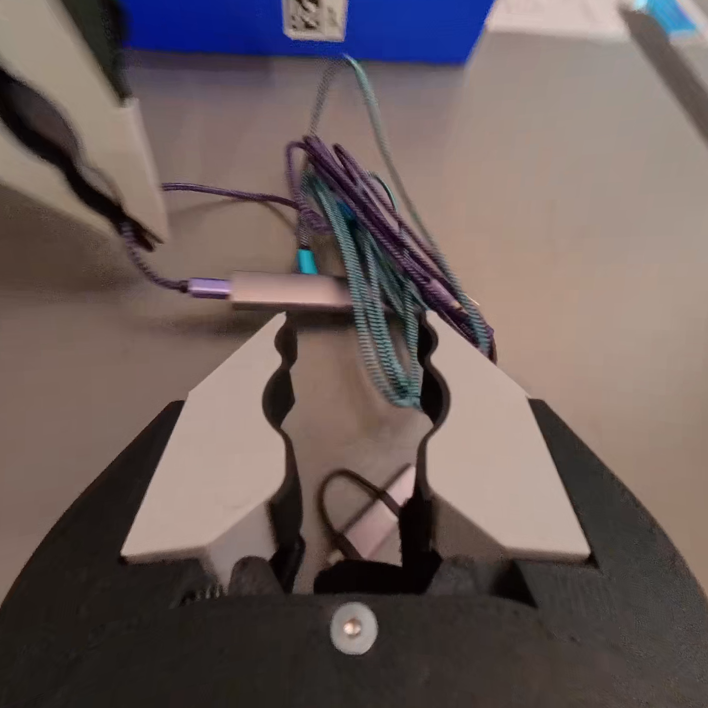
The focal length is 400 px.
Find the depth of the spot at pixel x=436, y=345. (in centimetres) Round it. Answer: The camera is separated from the spot at pixel x=436, y=345 by 11 centimetres.
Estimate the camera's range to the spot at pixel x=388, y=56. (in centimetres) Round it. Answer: Looking through the camera, the spot at pixel x=388, y=56 is about 31 centimetres away.
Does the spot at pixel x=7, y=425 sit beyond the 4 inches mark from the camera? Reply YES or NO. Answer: YES
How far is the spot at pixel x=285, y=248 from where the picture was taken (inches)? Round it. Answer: Looking through the camera, the spot at pixel x=285, y=248 is about 9 inches away.
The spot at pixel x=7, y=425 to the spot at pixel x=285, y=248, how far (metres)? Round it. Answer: The distance of the spot at pixel x=7, y=425 from the spot at pixel x=285, y=248 is about 0.16 metres.
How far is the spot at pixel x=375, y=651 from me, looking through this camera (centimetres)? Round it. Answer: The depth of the spot at pixel x=375, y=651 is 5 centimetres.
